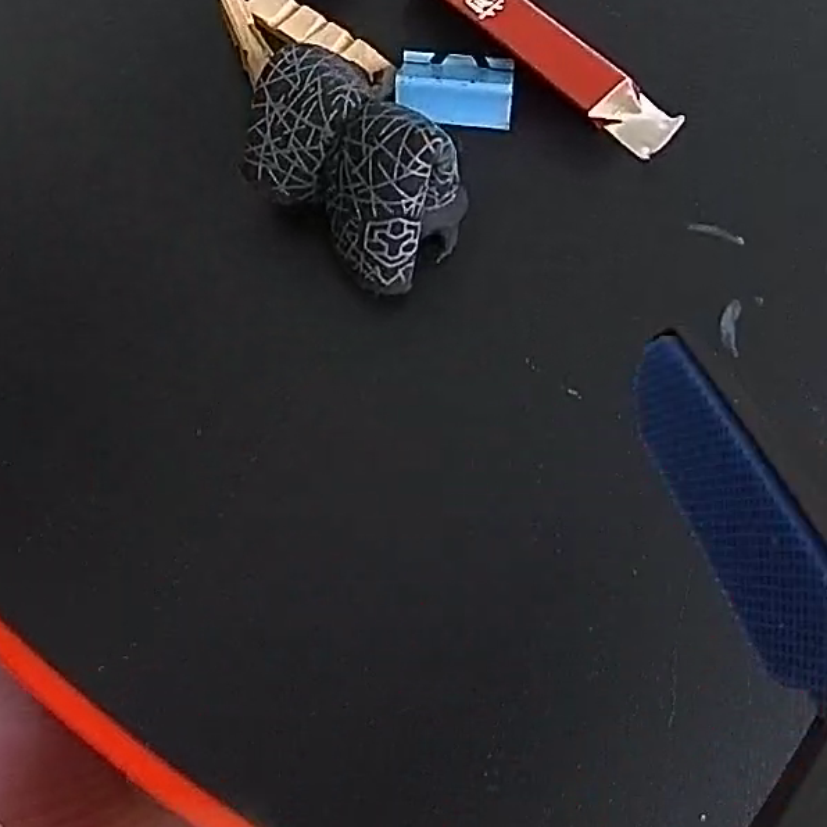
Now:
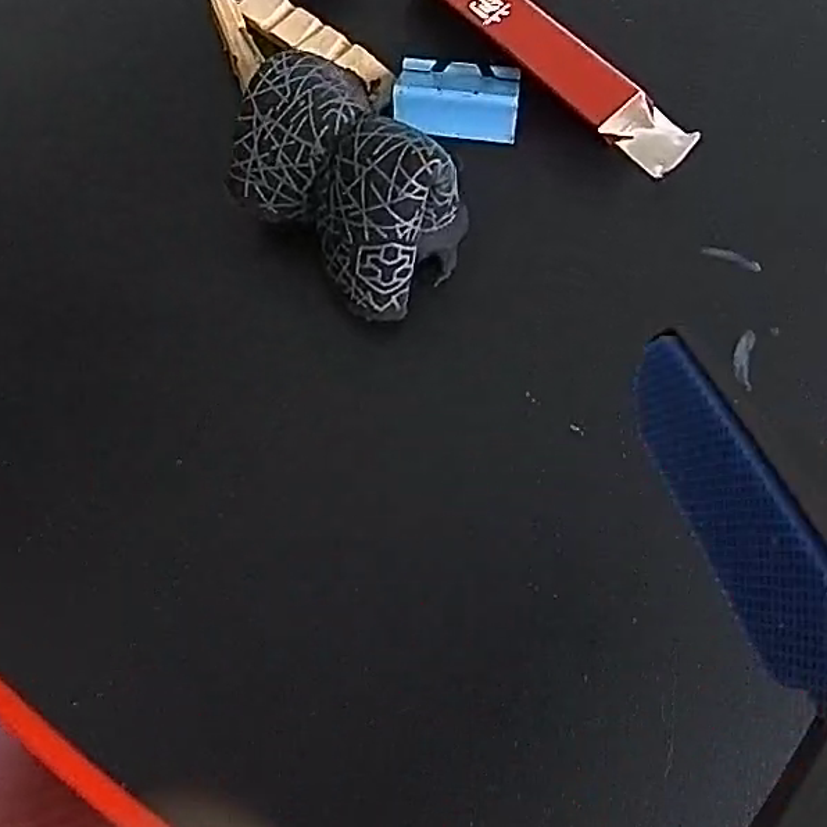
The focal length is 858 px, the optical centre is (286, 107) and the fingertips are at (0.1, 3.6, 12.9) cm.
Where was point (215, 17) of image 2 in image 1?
[225, 15]
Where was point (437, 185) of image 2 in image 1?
[439, 163]
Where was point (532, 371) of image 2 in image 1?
[530, 342]
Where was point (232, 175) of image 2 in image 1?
[246, 160]
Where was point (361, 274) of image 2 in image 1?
[369, 249]
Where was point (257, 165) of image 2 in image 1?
[270, 150]
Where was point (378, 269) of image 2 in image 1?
[385, 244]
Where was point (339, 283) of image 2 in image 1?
[348, 259]
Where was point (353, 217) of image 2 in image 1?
[361, 194]
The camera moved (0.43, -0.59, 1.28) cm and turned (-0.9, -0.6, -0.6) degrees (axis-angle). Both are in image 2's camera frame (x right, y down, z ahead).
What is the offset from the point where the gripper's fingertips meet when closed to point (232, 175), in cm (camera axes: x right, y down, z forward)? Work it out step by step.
In image 1: (246, 160)
Lens distortion: small
Corrected for the turn = (246, 160) rotated by (0.9, 0.6, 0.6) degrees = (255, 146)
Disparity in y = 146 - 175 = -29 px
Pixels from centre = 146 - 107 = 39 px
Depth = (focal length · move down - pixels from centre · move ahead) / disparity = (858 · (-0.59) - 39 · 1.28) / (-29) = (-506.22 - 49.92) / (-29) = -556.14 / (-29) = 19.2 cm
Right of the camera = (x - centre x) · depth / focal length = (232 - 286) · 19.2 / 858 = -1.2 cm
Down from the camera = (y - centre y) · depth / focal length = (175 - 107) · 19.2 / 858 = 1.5 cm
Offset = (right, down, depth) - fingertips = (-1.2, 1.5, 19.2) - (0.1, 3.6, 12.9) = (-1.3, -2.1, 6.3) cm
Would closing now pinch that exact spot? no
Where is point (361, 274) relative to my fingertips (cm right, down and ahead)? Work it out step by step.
In image 1: (369, 249)
Lens distortion: small
Corrected for the turn = (369, 249) rotated by (0.9, 0.6, 0.6) degrees = (376, 236)
Disparity in y = 236 - 274 = -38 px
Pixels from centre = 236 - 107 = 129 px
Depth = (focal length · move down - pixels from centre · move ahead) / disparity = (858 · (-0.59) - 129 · 1.28) / (-38) = (-506.22 - 165.12) / (-38) = -671.34 / (-38) = 17.7 cm
Right of the camera = (x - centre x) · depth / focal length = (361 - 286) · 17.7 / 858 = 1.5 cm
Down from the camera = (y - centre y) · depth / focal length = (274 - 107) · 17.7 / 858 = 3.4 cm
Offset = (right, down, depth) - fingertips = (1.5, 3.4, 17.7) - (0.1, 3.6, 12.9) = (1.4, -0.2, 4.8) cm
Would closing now pinch that exact spot? no
